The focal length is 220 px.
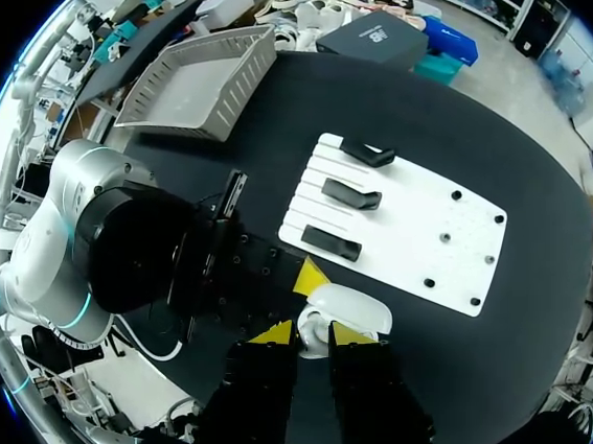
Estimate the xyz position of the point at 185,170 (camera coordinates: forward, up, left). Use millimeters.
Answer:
(352, 94, 198)

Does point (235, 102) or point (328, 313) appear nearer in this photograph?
point (328, 313)

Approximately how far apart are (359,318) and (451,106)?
364mm

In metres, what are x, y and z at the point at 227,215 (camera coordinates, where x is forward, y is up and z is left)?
(0.145, 0.005, 0.047)

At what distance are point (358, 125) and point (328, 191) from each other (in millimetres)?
123

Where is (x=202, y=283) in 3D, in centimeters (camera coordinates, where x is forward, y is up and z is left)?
(13.5, -4.0, 6.4)

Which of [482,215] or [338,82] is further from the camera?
[338,82]

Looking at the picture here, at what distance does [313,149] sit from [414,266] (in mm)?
207

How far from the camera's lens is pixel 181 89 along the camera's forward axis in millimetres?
408

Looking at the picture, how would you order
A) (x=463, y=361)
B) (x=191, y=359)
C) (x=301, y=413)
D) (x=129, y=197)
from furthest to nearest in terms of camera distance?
(x=191, y=359), (x=301, y=413), (x=463, y=361), (x=129, y=197)

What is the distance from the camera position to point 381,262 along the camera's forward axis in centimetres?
24.9

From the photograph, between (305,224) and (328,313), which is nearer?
(328,313)

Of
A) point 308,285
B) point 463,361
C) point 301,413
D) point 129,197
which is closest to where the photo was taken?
point 129,197

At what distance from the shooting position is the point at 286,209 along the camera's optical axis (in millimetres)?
295

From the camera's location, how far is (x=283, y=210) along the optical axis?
295 millimetres

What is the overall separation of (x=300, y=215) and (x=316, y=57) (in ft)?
1.013

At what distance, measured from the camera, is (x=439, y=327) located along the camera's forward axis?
222 mm

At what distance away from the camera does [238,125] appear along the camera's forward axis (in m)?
0.339

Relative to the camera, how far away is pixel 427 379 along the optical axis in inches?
8.32

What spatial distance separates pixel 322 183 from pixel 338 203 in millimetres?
33

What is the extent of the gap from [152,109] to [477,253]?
73.0 centimetres

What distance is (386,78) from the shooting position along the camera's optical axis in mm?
292

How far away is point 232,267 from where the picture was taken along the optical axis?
13.7 cm
